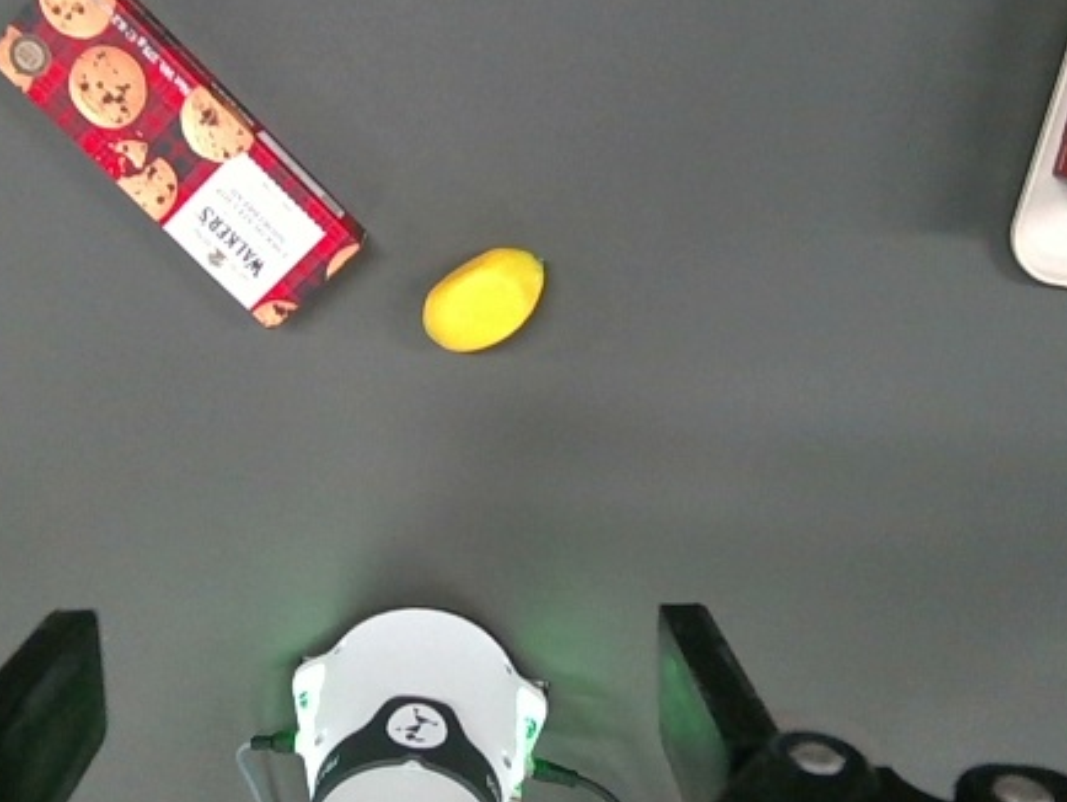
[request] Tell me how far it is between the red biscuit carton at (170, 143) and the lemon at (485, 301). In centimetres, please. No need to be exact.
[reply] 21 centimetres.
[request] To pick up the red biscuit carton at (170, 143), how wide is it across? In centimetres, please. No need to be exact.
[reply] 9 centimetres.
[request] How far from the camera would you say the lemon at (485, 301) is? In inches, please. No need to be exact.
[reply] 23 inches.
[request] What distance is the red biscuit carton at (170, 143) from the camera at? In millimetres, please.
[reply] 578 millimetres.
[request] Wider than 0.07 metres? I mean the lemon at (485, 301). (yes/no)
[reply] No.
